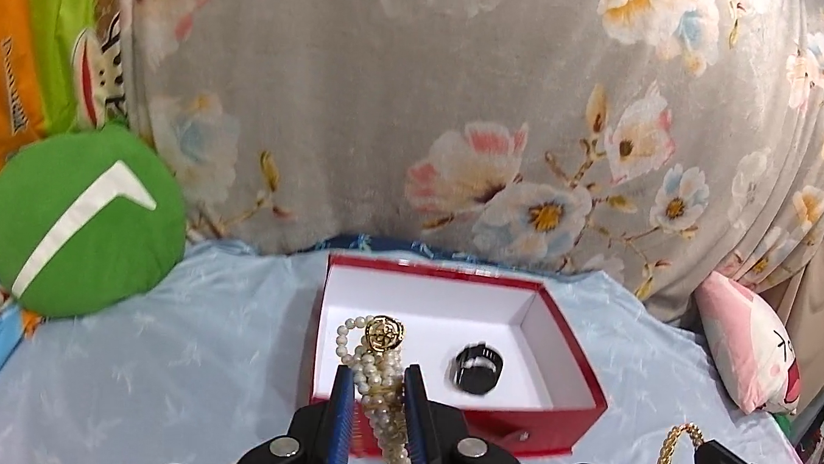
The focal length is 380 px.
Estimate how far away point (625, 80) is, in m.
0.438
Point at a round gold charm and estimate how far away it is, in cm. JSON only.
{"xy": [382, 334], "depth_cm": 13.2}
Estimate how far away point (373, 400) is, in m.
0.119
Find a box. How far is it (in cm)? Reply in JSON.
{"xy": [531, 339], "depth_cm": 54.8}
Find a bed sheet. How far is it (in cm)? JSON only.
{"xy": [196, 370], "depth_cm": 41.0}
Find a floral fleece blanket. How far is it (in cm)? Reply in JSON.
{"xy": [541, 75], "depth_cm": 44.7}
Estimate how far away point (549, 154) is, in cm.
53.8
